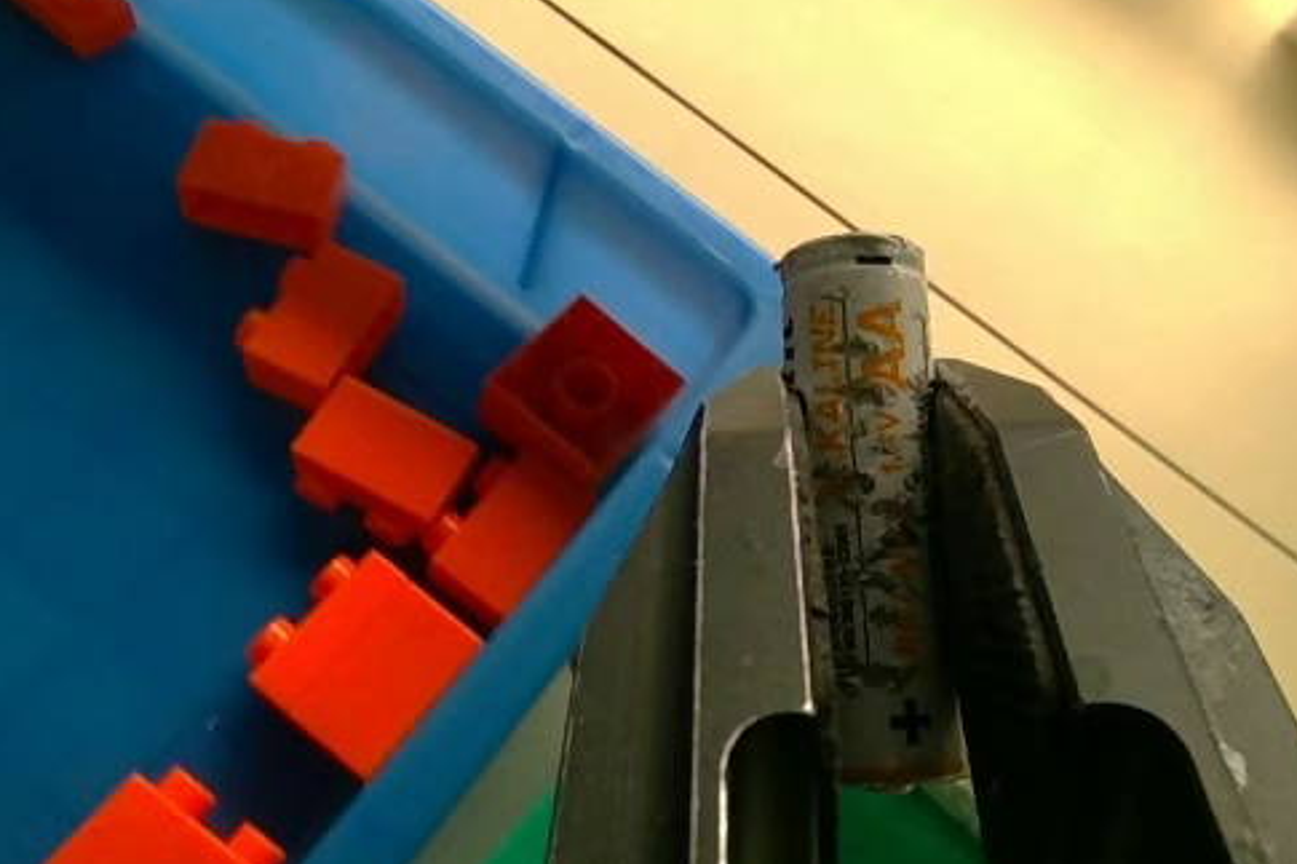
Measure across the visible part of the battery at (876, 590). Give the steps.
Physical span ≈ 4.8 cm
Endpoints: (848, 237), (892, 788)
Apparent span = √((892 - 848)² + (788 - 237)²) = 553 px
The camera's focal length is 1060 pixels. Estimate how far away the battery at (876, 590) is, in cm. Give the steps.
Depth = focal length × physical span / apparent span = 1060 × 4.8 / 553 = 9.2 cm
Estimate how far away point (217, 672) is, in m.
0.190
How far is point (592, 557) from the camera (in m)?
0.168
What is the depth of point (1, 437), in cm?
19.9
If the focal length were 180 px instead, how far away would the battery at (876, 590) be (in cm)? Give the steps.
Depth = focal length × physical span / apparent span = 180 × 4.8 / 553 = 1.6 cm
